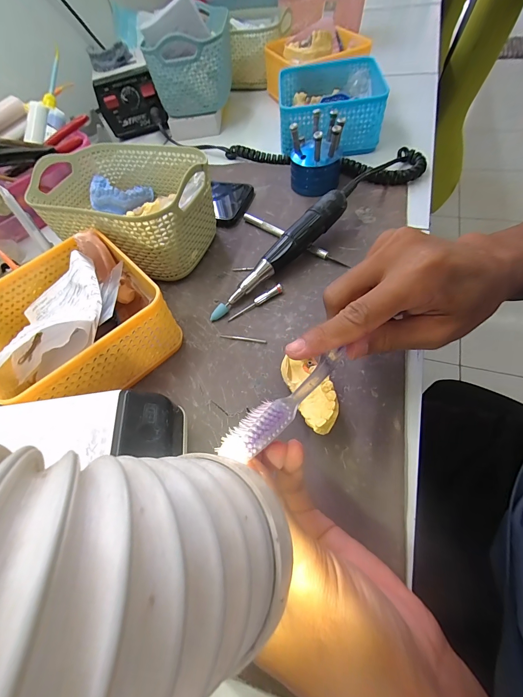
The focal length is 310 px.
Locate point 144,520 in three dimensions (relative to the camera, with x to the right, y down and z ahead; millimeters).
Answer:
(-25, 36, 65)

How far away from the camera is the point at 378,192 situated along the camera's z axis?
14.44 inches

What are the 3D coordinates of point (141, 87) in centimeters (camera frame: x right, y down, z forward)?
(-19.1, -41.3, 47.3)

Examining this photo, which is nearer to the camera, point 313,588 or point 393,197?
point 313,588

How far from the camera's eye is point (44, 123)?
0.397 m

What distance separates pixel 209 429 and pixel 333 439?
0.300 ft

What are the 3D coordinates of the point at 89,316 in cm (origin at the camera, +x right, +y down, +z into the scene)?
(-11.9, -2.3, 20.9)

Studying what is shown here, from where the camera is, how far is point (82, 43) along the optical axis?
20.12 inches

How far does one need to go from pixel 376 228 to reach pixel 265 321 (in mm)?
163

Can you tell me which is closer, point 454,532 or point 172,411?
point 172,411

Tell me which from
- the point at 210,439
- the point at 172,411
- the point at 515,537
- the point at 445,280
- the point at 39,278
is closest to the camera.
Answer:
the point at 445,280

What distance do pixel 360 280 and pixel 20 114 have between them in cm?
50.4

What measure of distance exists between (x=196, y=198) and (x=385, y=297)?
19.9 centimetres

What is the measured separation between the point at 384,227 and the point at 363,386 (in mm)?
189

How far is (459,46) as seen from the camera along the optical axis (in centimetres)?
66.4

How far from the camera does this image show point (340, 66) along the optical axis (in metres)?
0.431

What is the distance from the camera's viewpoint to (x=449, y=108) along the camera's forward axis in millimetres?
802

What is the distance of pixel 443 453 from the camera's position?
424 mm

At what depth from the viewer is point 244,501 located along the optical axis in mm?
96

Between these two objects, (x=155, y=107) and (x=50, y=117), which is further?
(x=155, y=107)

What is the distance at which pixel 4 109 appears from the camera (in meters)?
0.376

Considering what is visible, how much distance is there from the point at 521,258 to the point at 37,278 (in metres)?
0.386

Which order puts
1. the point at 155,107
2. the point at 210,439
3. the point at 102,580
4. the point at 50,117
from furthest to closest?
the point at 155,107 > the point at 50,117 > the point at 210,439 > the point at 102,580
